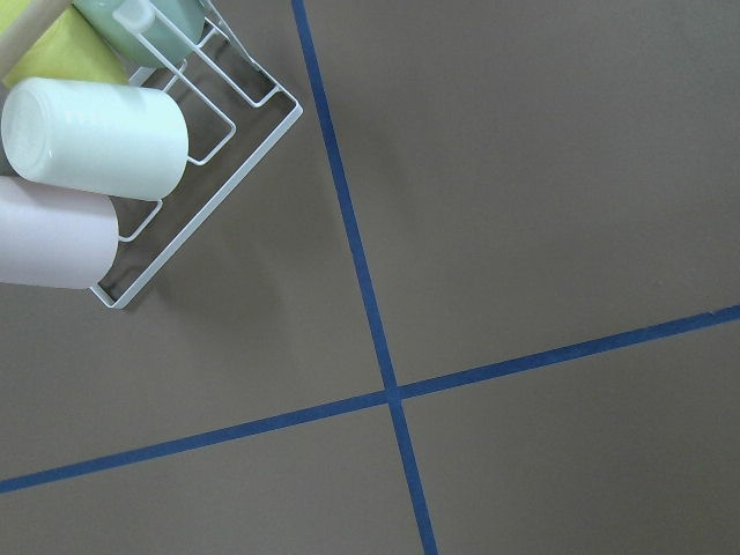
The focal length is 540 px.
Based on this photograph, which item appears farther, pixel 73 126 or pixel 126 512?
pixel 126 512

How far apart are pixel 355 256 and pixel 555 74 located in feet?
0.671

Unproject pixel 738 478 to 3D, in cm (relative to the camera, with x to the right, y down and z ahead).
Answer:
(24.8, 13.3, 36.1)

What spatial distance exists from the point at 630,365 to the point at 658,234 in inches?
3.79

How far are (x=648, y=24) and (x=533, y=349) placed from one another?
0.257 m

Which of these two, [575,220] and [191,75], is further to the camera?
[191,75]

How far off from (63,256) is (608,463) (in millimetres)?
385

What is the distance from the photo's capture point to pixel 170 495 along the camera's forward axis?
1.384 feet

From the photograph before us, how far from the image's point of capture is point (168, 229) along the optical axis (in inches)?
17.42

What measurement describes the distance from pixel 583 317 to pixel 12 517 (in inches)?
19.03

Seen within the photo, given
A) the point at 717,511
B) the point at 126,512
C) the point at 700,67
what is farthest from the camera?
the point at 126,512

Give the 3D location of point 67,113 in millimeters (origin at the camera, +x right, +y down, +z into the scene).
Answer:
(-167, -92, 296)

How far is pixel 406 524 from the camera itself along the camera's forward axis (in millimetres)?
392

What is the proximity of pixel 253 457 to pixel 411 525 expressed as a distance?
0.129 m

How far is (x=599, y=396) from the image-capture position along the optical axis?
14.95 inches

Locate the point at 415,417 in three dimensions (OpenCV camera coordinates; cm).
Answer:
(3.3, 10.2, 39.8)

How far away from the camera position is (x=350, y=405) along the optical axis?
407 millimetres

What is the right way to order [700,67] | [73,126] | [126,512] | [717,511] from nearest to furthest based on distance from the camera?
[73,126]
[717,511]
[700,67]
[126,512]

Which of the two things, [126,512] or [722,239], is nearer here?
[722,239]

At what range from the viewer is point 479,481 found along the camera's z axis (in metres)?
0.387

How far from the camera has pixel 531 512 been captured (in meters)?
0.379

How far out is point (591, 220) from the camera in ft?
1.287

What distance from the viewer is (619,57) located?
0.401m
